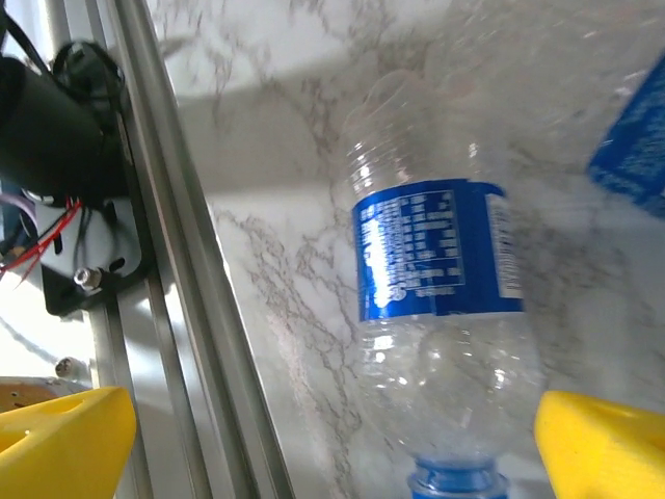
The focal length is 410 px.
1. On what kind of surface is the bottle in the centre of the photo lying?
A marble-patterned surface
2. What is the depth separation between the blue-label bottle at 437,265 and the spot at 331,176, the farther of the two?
8.8 cm.
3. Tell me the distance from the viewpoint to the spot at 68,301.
22.9 cm.
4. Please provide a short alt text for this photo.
A clear plastic bottle with a blue label lies between the yellow fingers of a gripper, beside a metal rail.
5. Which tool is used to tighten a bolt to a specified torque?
A torque wrench
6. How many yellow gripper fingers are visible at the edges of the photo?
Two yellow gripper fingers are visible.
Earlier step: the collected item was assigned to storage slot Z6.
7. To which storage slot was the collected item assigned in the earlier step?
Storage slot Z6
